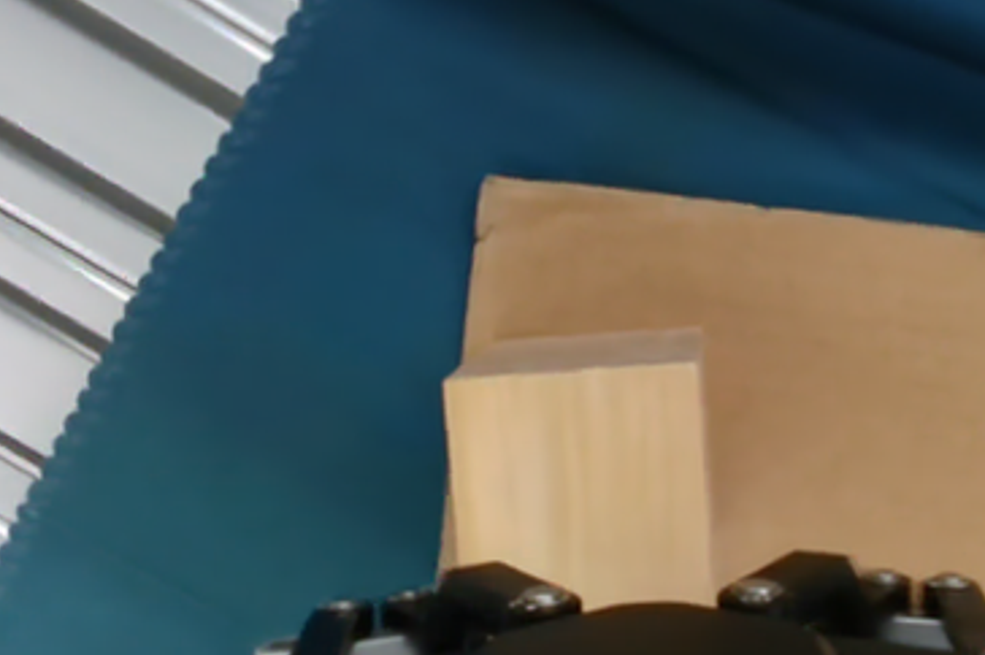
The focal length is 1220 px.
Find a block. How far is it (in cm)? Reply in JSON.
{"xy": [577, 418], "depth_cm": 28.3}
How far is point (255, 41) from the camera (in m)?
0.34
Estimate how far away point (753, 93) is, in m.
0.34
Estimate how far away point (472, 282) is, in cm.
34.0
